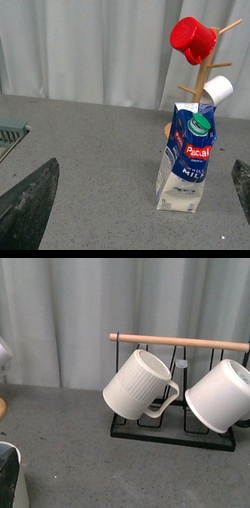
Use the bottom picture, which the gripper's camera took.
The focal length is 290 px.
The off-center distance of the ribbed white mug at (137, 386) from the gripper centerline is 39 millimetres right.
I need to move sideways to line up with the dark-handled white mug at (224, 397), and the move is 166 millimetres right.
